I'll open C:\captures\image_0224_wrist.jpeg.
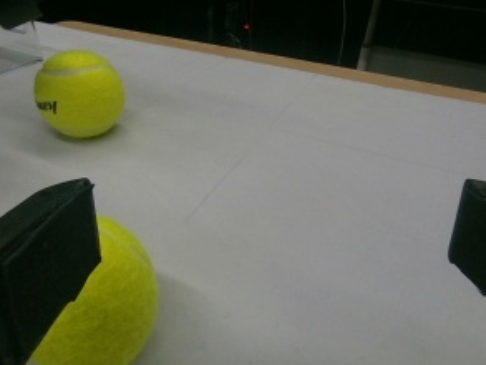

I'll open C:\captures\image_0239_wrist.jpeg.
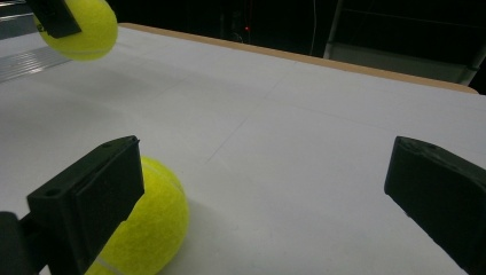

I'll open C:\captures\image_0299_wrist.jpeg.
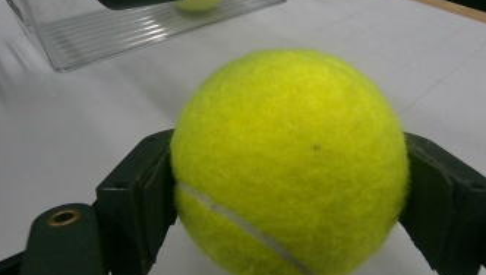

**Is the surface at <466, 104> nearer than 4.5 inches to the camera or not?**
Nope

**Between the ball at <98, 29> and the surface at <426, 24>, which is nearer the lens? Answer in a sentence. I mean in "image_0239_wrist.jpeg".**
In the comparison between the surface at <426, 24> and the ball at <98, 29>, the closer to the camera is the ball at <98, 29>.

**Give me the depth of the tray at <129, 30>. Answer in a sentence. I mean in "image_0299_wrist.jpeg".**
In camera coordinates, the tray at <129, 30> has a depth of 11.4 inches.

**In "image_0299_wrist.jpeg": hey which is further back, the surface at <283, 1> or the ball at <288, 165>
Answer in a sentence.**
Of the surface at <283, 1> and the ball at <288, 165>, the more distant from the viewpoint is the surface at <283, 1>.

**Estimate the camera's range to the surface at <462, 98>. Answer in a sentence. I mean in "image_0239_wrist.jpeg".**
The depth of the surface at <462, 98> is 13.3 inches.

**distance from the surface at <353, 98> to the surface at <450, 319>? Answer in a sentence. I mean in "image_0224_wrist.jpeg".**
The surface at <353, 98> and the surface at <450, 319> sit about 9.8 inches from each other.

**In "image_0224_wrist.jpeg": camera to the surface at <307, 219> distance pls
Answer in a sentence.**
In camera coordinates, the surface at <307, 219> has a depth of 8.7 inches.

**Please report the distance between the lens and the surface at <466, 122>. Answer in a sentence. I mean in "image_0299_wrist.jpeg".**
The surface at <466, 122> is at a depth of 8.0 inches.

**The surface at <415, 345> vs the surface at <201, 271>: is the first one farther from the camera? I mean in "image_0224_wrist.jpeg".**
Nope

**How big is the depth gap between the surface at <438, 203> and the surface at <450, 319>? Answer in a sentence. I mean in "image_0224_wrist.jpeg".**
Measured from the camera, the surface at <438, 203> sits behind the surface at <450, 319> by 2.7 inches.

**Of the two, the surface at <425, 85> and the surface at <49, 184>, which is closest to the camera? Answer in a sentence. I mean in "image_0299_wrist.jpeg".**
For the surface at <425, 85> versus the surface at <49, 184>, closer to the camera is the surface at <49, 184>.

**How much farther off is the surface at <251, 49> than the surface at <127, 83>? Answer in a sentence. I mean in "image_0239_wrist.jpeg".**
Compared with the surface at <127, 83>, the surface at <251, 49> is farther from the lens by 6.2 inches.

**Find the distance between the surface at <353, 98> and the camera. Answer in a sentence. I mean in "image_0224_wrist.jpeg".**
The image puts the surface at <353, 98> at a depth of 14.4 inches.

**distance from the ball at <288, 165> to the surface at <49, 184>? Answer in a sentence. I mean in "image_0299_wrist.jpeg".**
Going straight from the ball at <288, 165> to the surface at <49, 184> covers 5.9 inches.

